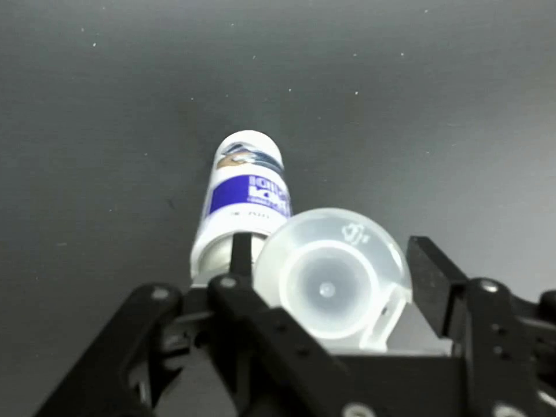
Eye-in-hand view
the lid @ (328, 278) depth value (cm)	17
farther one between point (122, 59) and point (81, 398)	point (122, 59)
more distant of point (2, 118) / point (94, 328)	point (94, 328)
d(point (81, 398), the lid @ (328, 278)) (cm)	10
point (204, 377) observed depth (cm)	51
